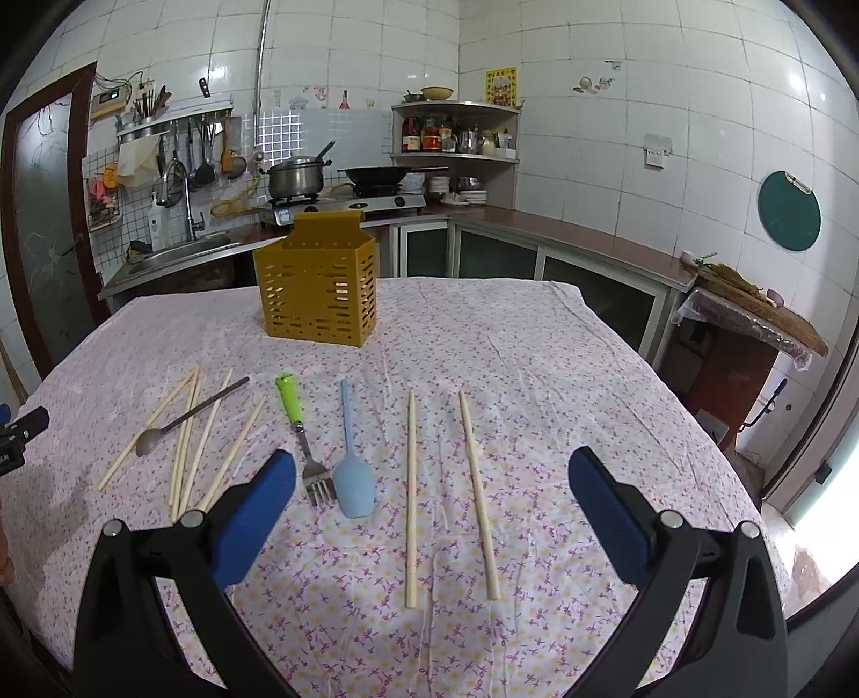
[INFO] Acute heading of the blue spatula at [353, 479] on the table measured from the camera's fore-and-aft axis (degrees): 15
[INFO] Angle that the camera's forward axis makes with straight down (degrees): 58
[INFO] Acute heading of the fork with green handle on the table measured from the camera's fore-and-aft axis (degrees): 31
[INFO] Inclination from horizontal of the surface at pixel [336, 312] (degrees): 89
